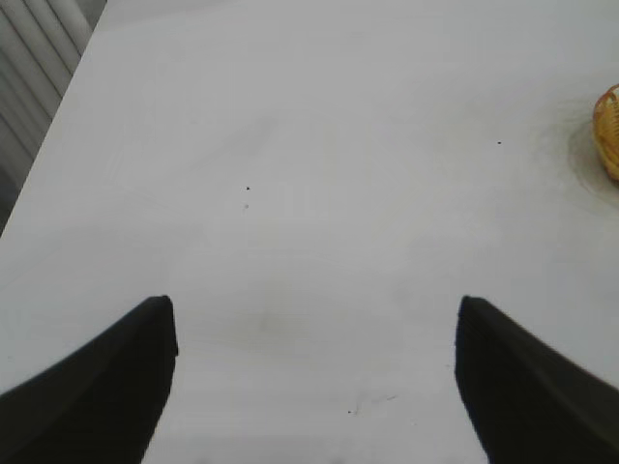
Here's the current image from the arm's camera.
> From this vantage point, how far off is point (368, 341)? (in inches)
13.9 inches.
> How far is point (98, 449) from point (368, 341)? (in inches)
11.3 inches.
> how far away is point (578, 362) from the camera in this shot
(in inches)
13.3 inches.
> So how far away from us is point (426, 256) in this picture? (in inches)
15.4 inches.
